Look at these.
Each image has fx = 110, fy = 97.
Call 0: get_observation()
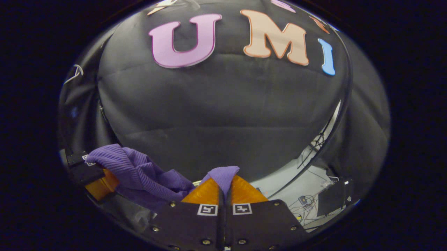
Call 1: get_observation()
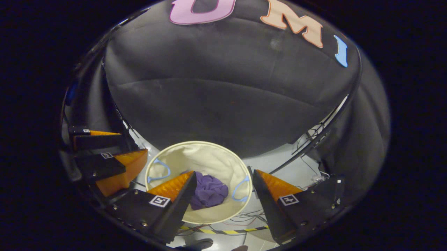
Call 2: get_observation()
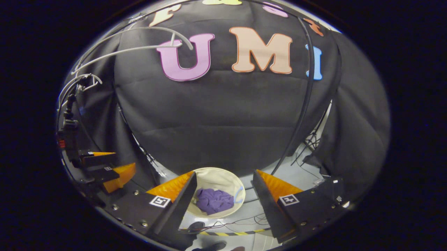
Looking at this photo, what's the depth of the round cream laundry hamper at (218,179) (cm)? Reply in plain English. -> Around 64.5 cm.
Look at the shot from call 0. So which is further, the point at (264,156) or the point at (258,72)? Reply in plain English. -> The point at (264,156) lies farther out.
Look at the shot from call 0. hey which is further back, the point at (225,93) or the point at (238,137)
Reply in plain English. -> The point at (238,137) is further away.
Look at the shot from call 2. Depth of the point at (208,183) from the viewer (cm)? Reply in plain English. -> 69.4 cm, roughly.
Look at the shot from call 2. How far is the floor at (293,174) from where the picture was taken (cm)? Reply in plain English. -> Depth: 105.1 cm.
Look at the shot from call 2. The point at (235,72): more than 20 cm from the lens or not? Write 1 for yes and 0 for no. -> 1
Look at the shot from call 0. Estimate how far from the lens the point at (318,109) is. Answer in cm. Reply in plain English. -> Close to 46.2 cm.
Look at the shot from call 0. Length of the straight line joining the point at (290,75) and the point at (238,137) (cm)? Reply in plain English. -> Close to 40.5 cm.
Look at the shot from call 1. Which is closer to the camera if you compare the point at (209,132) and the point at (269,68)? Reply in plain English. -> I'd say the point at (269,68).
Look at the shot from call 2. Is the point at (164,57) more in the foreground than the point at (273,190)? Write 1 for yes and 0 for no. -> 0
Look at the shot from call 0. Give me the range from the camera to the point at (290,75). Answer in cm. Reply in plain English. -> Estimated at 37.1 cm.
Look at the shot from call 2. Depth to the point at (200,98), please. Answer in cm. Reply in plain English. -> It's about 54.6 cm away.
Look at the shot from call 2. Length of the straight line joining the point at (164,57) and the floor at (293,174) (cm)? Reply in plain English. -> It's about 167.8 cm.
